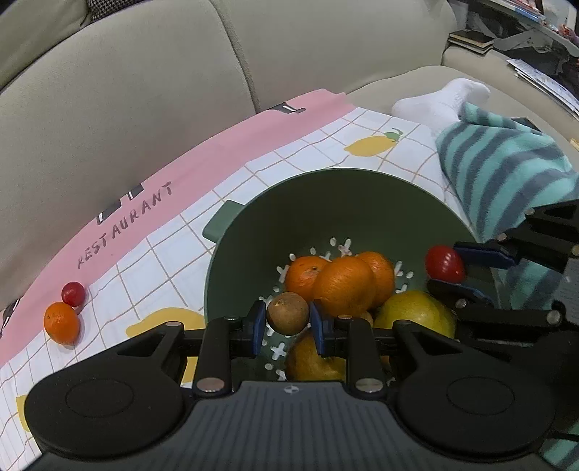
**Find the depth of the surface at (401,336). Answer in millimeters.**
85 mm

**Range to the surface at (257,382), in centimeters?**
6.2 cm

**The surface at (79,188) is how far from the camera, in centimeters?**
28.9 cm

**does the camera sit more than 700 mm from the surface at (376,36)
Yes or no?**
No

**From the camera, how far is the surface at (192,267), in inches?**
9.9 in

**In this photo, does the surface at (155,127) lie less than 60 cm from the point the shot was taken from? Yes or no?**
Yes

